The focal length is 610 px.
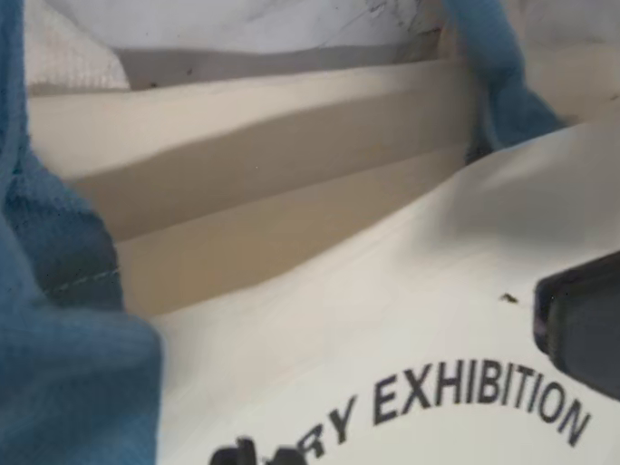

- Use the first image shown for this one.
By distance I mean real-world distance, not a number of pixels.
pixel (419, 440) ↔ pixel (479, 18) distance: 5 inches.
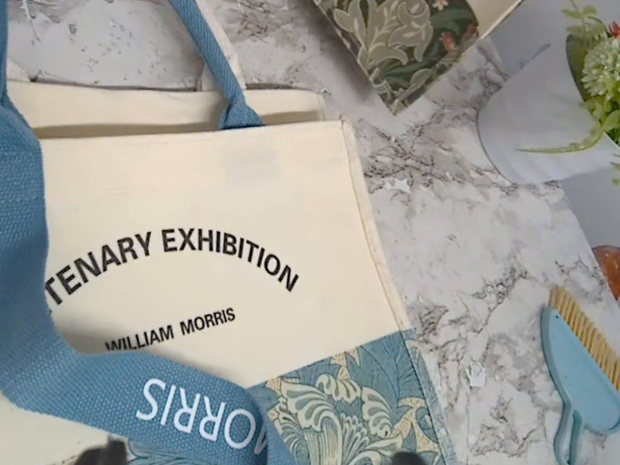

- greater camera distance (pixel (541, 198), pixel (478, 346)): Pixel (541, 198).
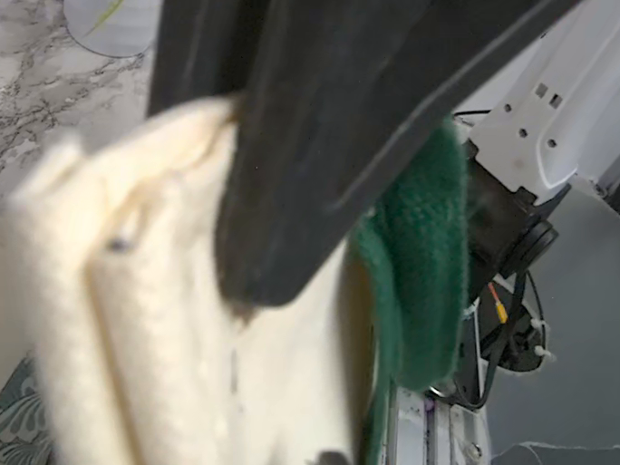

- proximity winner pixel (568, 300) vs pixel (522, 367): Pixel (522, 367).
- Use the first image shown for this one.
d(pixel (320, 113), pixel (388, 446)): 4 inches.
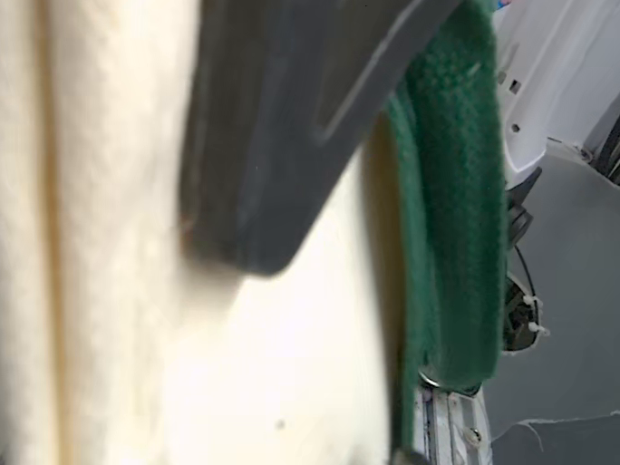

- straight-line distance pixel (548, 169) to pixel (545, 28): 17 inches.
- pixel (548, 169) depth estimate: 30 inches.
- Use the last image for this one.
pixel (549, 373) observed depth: 22 inches.
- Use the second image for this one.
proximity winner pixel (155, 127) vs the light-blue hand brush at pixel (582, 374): Pixel (155, 127).
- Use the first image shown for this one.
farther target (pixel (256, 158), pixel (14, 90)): Pixel (256, 158).
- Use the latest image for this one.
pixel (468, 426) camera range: 19 inches.
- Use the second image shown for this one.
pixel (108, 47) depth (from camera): 15 inches.
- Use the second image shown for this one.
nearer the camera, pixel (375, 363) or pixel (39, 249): Pixel (39, 249).
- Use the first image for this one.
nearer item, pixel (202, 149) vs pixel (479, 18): Pixel (202, 149).
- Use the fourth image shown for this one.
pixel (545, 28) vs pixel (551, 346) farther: Pixel (551, 346).
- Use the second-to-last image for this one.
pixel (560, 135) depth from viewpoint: 16 inches.
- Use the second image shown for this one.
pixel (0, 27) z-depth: 12 inches.
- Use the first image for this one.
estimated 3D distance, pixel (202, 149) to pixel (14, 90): 2 inches.
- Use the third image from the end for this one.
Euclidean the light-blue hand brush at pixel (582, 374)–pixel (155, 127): 18 inches.
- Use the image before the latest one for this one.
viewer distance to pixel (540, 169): 16 inches.
